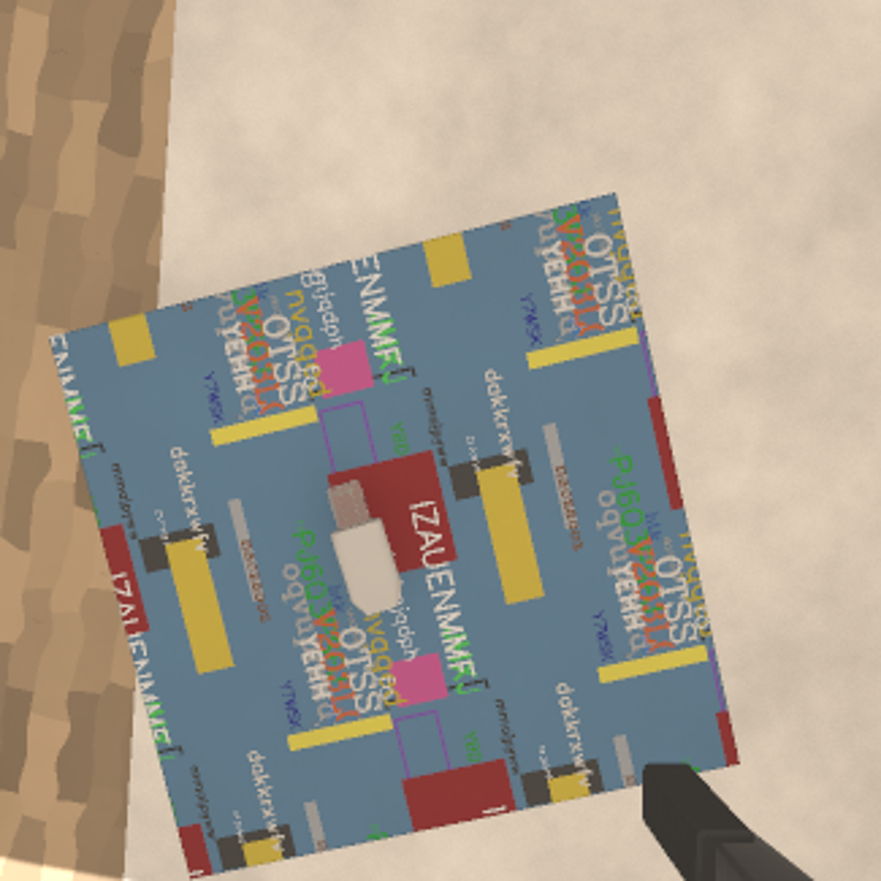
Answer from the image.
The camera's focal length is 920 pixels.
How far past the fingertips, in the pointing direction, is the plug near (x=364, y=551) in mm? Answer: 184mm.
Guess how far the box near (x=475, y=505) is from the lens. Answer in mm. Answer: It's 324mm away.
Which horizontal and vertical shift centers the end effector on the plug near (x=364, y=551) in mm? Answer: You'd go 9mm to the right and 8mm up.
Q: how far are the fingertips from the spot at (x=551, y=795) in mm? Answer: My estimate: 225mm.
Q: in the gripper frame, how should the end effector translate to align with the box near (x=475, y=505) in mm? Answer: The move is 49mm to the right and 23mm up.
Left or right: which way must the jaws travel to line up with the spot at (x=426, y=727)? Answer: Right!
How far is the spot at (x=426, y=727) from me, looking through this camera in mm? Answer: It's about 332mm away.
